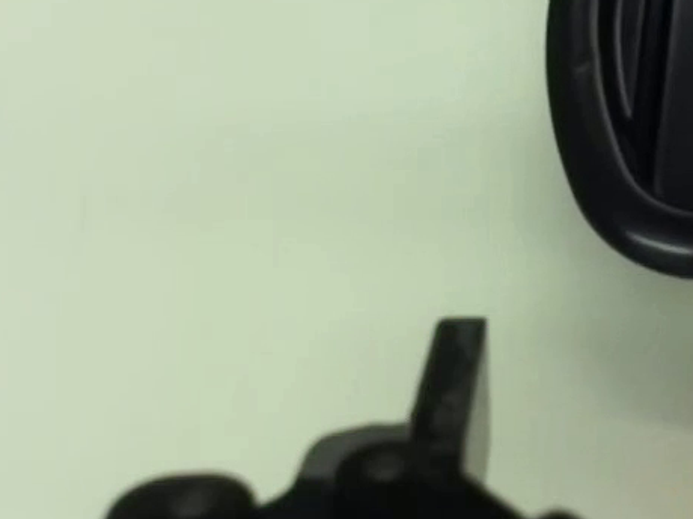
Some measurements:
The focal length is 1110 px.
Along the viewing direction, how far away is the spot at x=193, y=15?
It's about 35.4 centimeters away.
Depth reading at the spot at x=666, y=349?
Roughly 25.1 centimeters from the viewpoint.
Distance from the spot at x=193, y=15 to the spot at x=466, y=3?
Somewhere around 8.9 centimeters.
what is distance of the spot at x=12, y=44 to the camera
Roughly 37.8 centimeters from the viewpoint.
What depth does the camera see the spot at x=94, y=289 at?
Around 32.6 centimeters.
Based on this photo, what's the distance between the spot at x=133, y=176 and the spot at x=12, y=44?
roughly 7.5 centimeters
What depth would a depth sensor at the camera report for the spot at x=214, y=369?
About 30.0 centimeters from the camera.
